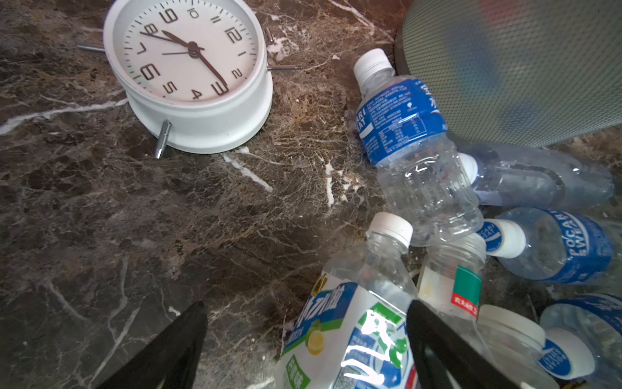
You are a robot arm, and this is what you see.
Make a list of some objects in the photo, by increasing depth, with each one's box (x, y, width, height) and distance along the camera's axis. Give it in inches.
- clear plastic bottle: [275, 213, 142, 176]; 4.5 in
- white alarm clock: [103, 0, 170, 158]; 6.0 in
- clear plastic bottle: [477, 305, 82, 84]; 6.2 in
- clear plastic bottle: [417, 233, 77, 129]; 6.3 in
- clear plastic bottle: [354, 49, 129, 198]; 6.5 in
- clear plastic bottle: [459, 143, 156, 67]; 7.5 in

